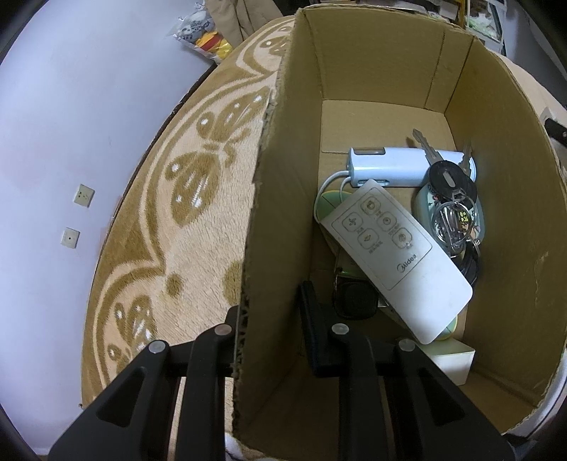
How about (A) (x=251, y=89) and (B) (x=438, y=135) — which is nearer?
(B) (x=438, y=135)

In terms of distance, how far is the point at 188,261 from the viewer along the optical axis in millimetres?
200

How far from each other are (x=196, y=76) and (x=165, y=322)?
1210 millimetres

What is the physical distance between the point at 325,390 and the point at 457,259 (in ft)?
0.42

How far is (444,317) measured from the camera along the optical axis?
0.10 meters

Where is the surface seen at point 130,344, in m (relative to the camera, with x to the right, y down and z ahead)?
(-0.189, 0.142, 0.201)

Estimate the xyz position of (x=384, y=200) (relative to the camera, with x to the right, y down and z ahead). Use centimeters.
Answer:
(6.7, -2.0, 13.0)

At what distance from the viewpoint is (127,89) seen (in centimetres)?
62.5

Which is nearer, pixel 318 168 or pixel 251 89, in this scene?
pixel 318 168

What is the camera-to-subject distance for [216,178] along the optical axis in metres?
0.22

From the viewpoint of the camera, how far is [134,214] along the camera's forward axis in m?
0.26

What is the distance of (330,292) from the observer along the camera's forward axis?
149 millimetres

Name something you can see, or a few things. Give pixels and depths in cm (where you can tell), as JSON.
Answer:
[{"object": "white Midea remote", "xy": [396, 256], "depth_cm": 11.9}, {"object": "white block", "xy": [454, 358]}, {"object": "open cardboard box", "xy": [372, 63], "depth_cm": 13.2}, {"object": "plain wall", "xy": [71, 142]}, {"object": "white cable", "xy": [326, 184]}]

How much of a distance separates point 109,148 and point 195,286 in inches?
37.22

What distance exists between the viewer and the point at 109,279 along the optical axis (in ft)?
0.81

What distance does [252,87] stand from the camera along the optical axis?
9.99 inches

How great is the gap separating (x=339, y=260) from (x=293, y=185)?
0.07 m
